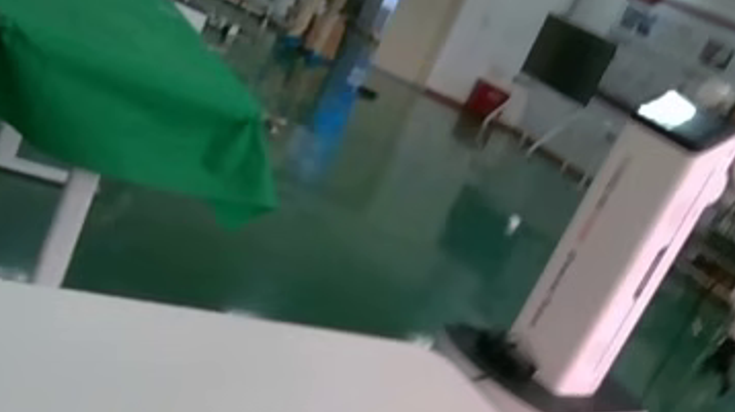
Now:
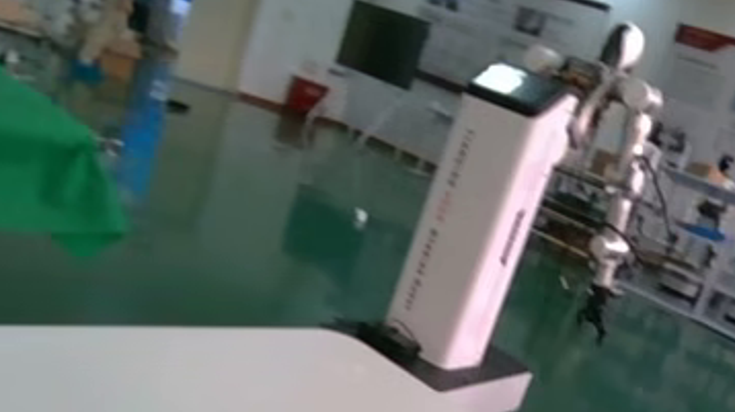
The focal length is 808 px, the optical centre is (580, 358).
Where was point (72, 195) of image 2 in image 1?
[233, 166]
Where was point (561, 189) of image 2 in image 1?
[716, 227]
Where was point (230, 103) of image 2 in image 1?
[417, 97]
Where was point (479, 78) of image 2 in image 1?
[645, 107]
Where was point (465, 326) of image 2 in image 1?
[584, 355]
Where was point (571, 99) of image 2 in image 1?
out of view
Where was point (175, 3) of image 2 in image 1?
out of view
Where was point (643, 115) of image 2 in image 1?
out of view
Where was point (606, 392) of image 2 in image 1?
out of view
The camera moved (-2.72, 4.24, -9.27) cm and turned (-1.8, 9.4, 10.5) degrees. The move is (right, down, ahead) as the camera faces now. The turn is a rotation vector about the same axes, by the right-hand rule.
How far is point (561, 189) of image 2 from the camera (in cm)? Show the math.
In image 1: (716, 227)
Lens distortion: small
Corrected for the turn = (716, 227) rotated by (1.8, -9.4, -10.5) degrees = (555, 192)
Disparity in x = 555 − 561 = -6 px, too small to triangulate
Depth by eye ≈ 482.8 cm
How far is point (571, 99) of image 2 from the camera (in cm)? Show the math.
In image 1: out of view, so can't triangulate
Depth by eye ≈ 221.7 cm
